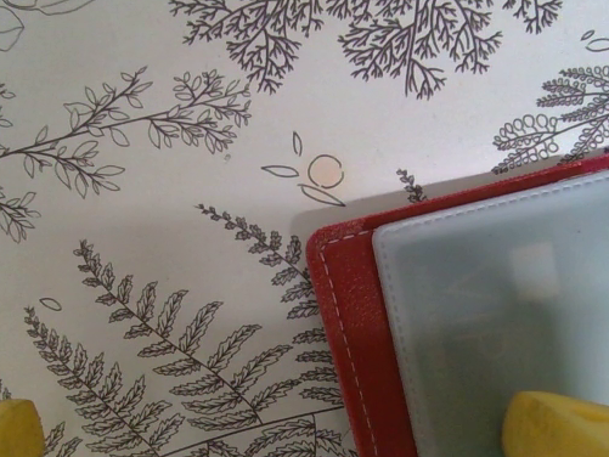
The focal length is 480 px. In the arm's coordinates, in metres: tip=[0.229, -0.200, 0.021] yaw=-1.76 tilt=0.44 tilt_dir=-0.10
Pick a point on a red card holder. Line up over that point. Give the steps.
Red card holder: at (340, 257)
Going straight down, the gripper lands at: (276, 400)
Error right in the picture ≈ 0.014 m
Error up in the picture ≈ 0.031 m
Picture right, in the arm's axes = (cos(yaw), sin(yaw)) = (cos(-1.76), sin(-1.76)) = (-0.188, -0.982)
Picture up, in the arm's axes = (-sin(yaw), cos(yaw)) = (0.982, -0.188)
Move = error right * picture right + error up * picture up = 0.014 * (-0.188, -0.982) + 0.031 * (0.982, -0.188) = (0.028, -0.020) m
New position = tip + move = (0.229, -0.200) + (0.028, -0.020) = (0.257, -0.220) m
Length of the move = sqrt(0.028^2 + (-0.020)^2) = 0.034 m
Already lined up (within 0.02 m)? 0.034 >= 0.02, so no
